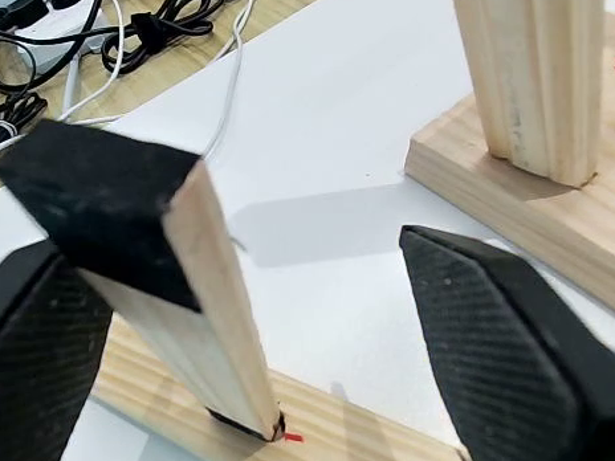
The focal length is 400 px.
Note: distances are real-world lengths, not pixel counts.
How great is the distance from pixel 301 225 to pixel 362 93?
0.11 meters

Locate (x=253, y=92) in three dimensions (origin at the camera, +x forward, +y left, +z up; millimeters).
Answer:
(284, 39, 99)

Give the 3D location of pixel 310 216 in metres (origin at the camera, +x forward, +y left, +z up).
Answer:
(0.213, -0.001, 0.008)

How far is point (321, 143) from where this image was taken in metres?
0.24

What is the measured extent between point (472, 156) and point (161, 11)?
0.32 metres

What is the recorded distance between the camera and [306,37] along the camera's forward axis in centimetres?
31.1

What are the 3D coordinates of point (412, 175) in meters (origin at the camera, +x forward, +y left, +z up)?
(0.213, -0.054, 0.029)

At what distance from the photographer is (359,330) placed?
0.573 ft

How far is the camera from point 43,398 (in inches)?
2.39

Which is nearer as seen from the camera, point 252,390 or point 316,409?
point 252,390

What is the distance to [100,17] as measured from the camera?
0.36 m

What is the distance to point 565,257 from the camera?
169 mm

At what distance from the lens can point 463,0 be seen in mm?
123

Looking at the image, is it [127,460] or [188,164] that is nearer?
[188,164]

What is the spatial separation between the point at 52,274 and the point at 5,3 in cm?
50.0

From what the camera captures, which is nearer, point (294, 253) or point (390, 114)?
point (294, 253)

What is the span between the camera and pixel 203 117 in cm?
27.6

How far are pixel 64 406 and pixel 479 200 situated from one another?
0.17m

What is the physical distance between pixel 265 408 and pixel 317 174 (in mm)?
145

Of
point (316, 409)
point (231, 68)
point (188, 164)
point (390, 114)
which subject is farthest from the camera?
point (231, 68)

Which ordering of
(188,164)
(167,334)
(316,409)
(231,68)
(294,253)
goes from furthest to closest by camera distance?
(231,68), (294,253), (316,409), (167,334), (188,164)

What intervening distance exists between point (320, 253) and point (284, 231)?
0.079 feet

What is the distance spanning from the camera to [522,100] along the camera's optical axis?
0.14 m
